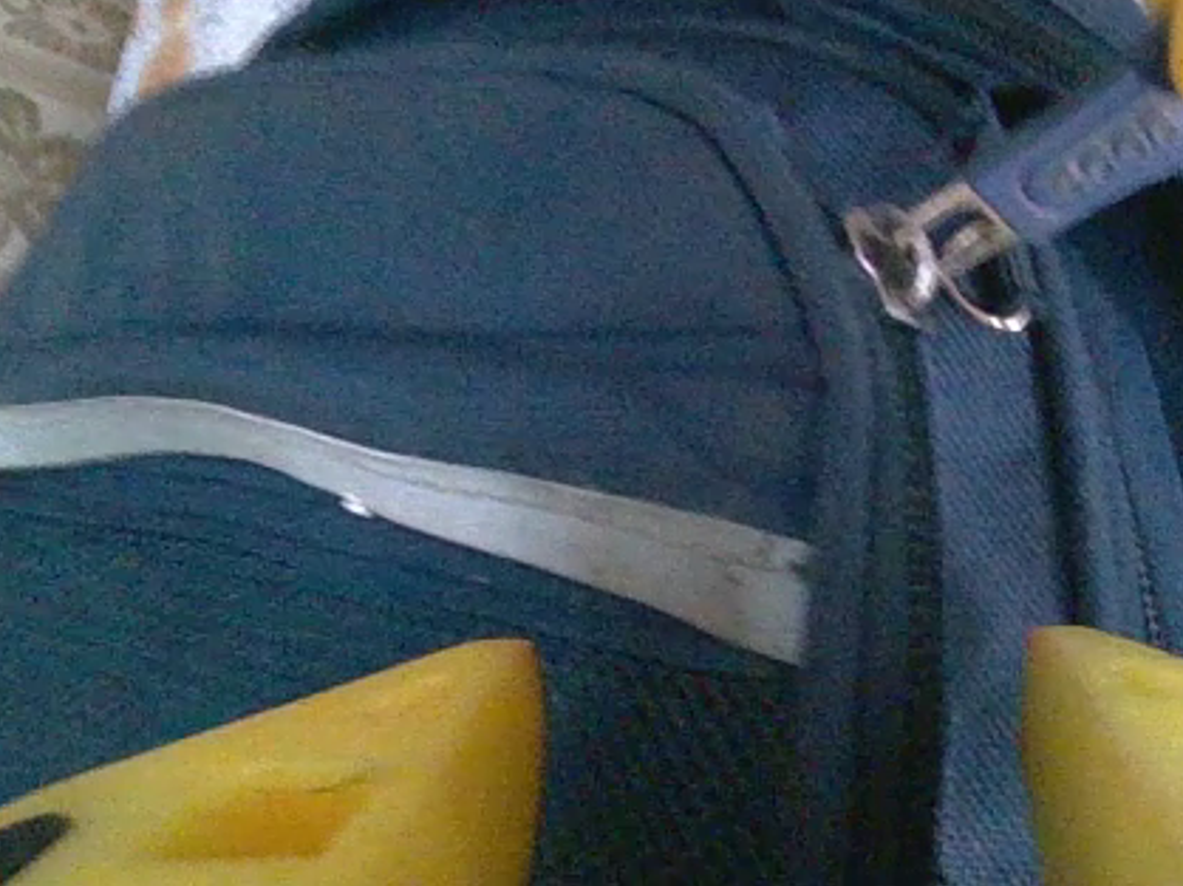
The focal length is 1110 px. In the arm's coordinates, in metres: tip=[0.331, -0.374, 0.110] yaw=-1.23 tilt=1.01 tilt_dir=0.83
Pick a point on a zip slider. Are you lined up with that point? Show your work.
Zip slider: pixel (1119, 137)
Where the gripper would land if it went straight down: (780, 691)
Offset right in the picture ~ 0.037 m
Offset up in the picture ~ 0.040 m
Picture right, in the arm's axes = (cos(yaw), sin(yaw)) = (cos(-1.23), sin(-1.23)) = (0.334, -0.942)
Picture up, in the arm's axes = (-sin(yaw), cos(yaw)) = (0.942, 0.334)
Move = offset right * picture right + offset up * picture up = 0.037 * (0.334, -0.942) + 0.040 * (0.942, 0.334) = (0.050, -0.021) m
Goal = tip + move = (0.331, -0.374) + (0.050, -0.021) = (0.381, -0.395) m
Length of the move = sqrt(0.050**2 + (-0.021)**2) = 0.054 m
Lined up (within 0.02 m)? 0.054 >= 0.02, so no
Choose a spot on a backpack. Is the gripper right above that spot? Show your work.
Backpack: pixel (457, 321)
Where the gripper would land if it went straight down: (780, 691)
Offset right in the picture ~ -0.034 m
Offset up in the picture ~ 0.039 m
Picture right, in the arm's axes = (cos(yaw), sin(yaw)) = (cos(-1.23), sin(-1.23)) = (0.334, -0.942)
Picture up, in the arm's axes = (-sin(yaw), cos(yaw)) = (0.942, 0.334)
Move = offset right * picture right + offset up * picture up = -0.034 * (0.334, -0.942) + 0.039 * (0.942, 0.334) = (0.025, 0.045) m
Goal = tip + move = (0.331, -0.374) + (0.025, 0.045) = (0.356, -0.329) m
Length of the move = sqrt(0.025**2 + 0.045**2) = 0.051 m
Lined up (within 0.02 m)? 0.051 >= 0.02, so no
